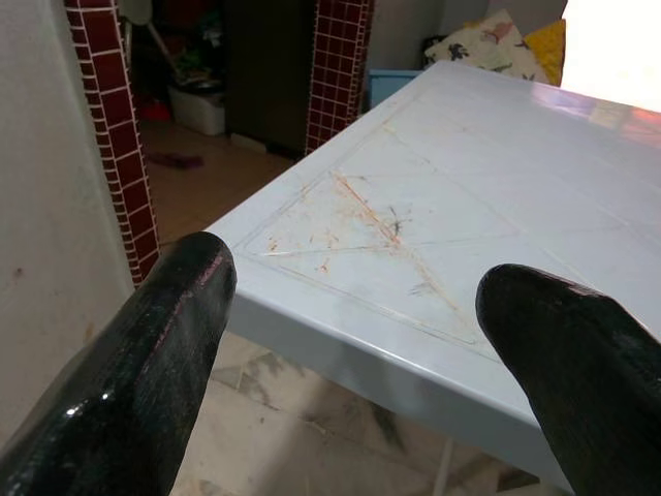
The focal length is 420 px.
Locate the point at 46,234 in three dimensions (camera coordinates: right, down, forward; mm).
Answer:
(-421, -17, 620)

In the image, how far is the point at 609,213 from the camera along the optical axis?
1.323 feet

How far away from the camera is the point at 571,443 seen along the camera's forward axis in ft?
0.24

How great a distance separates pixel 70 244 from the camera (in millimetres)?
660

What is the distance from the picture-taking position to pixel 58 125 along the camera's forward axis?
0.58 meters

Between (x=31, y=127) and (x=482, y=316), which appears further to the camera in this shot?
(x=31, y=127)

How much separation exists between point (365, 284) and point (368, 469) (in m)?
0.74

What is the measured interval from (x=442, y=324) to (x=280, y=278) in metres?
0.11

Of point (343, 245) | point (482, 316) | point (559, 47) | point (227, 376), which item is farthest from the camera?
point (559, 47)

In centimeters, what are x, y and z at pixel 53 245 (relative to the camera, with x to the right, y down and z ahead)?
(-42.1, -0.1, 63.4)

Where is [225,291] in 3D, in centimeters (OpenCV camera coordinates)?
(-2.4, 1.0, 9.5)

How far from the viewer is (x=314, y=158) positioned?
1.388ft

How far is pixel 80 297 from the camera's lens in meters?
0.71

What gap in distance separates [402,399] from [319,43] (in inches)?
50.74

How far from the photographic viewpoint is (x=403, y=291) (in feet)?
0.91

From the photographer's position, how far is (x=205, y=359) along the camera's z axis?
8.2 centimetres

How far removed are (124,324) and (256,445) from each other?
940 millimetres

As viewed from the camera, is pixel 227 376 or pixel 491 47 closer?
pixel 227 376

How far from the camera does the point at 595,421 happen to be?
66 mm

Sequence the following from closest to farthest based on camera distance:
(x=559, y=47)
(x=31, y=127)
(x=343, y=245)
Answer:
(x=343, y=245) < (x=31, y=127) < (x=559, y=47)

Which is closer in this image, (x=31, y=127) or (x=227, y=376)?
(x=31, y=127)

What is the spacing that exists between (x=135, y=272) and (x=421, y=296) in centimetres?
65.0

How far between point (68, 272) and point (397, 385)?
0.63 m
